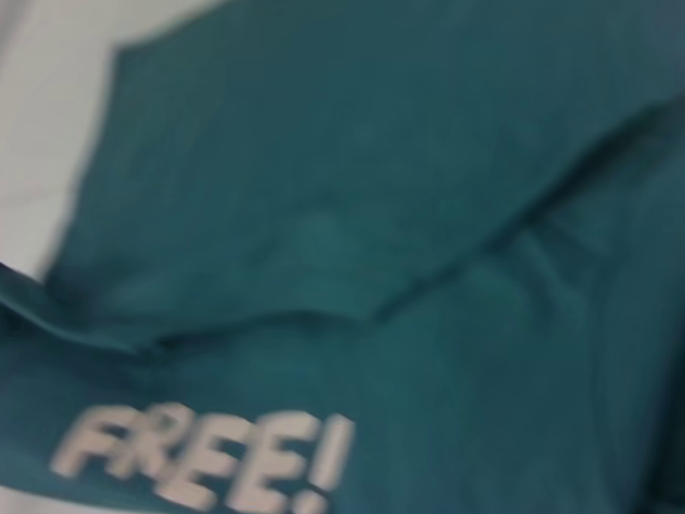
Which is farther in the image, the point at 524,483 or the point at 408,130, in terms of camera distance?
the point at 408,130

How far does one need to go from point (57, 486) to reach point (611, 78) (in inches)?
14.28

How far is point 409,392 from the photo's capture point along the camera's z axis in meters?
0.37

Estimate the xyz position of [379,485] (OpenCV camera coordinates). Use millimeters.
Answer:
(17, 105, 355)

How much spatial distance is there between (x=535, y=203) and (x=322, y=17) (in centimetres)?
27.2

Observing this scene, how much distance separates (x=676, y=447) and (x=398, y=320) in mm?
149

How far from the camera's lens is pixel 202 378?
1.471ft

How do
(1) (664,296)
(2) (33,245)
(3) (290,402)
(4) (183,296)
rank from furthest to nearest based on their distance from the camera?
(2) (33,245)
(4) (183,296)
(3) (290,402)
(1) (664,296)

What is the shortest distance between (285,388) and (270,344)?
0.03 m

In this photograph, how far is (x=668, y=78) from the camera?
0.36m

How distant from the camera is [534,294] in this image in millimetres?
348

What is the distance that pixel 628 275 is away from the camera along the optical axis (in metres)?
0.32

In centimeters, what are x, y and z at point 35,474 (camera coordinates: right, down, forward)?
(-17.0, 12.1, 43.2)

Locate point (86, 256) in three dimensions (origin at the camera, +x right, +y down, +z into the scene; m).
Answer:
(-0.198, -0.001, 0.596)

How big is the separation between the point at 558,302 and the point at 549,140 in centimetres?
9.2

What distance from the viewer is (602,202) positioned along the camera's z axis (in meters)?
0.35

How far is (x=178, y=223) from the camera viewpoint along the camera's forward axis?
21.73 inches

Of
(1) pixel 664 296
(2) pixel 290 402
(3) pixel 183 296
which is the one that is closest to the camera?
(1) pixel 664 296

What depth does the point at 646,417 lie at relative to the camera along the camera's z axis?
0.30 m

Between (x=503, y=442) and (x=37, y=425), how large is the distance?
27.1 centimetres

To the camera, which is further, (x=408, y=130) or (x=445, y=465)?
(x=408, y=130)

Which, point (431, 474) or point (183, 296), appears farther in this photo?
point (183, 296)

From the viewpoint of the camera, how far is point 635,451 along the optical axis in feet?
0.96
